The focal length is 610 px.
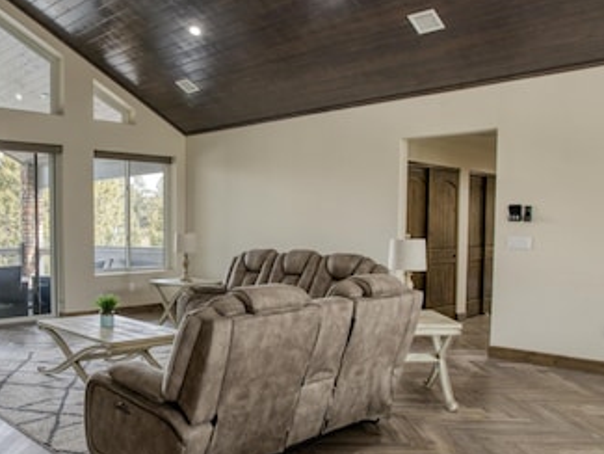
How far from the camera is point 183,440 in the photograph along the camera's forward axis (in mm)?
2540

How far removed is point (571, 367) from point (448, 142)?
3.37 meters

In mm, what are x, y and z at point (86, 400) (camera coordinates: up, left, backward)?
(-904, 1117, -2971)

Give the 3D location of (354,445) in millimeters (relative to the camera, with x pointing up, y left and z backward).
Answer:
(-1302, -296, -3662)

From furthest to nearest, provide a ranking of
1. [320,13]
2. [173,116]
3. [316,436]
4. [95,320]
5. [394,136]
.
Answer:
1. [173,116]
2. [394,136]
3. [320,13]
4. [95,320]
5. [316,436]

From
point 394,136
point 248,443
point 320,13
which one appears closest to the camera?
point 248,443

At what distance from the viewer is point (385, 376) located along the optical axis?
3841mm

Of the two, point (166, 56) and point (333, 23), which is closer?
point (333, 23)

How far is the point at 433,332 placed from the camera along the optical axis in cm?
457

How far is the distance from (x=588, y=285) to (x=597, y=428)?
6.53 feet

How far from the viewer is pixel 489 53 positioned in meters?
6.06

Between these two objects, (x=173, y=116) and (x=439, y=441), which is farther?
(x=173, y=116)

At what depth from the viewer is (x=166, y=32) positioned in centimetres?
695

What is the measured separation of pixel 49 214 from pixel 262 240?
291 centimetres

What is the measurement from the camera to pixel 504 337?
644 cm

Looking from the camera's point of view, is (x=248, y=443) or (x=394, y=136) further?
(x=394, y=136)

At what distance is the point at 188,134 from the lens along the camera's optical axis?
936cm

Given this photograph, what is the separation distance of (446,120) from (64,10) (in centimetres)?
457

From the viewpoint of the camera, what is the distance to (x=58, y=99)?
7.74 metres

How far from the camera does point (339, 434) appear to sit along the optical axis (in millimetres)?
3844

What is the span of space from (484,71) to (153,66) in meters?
3.91

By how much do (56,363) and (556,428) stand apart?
4010 millimetres

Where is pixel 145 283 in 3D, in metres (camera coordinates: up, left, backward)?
(-0.85, 2.36, -8.87)
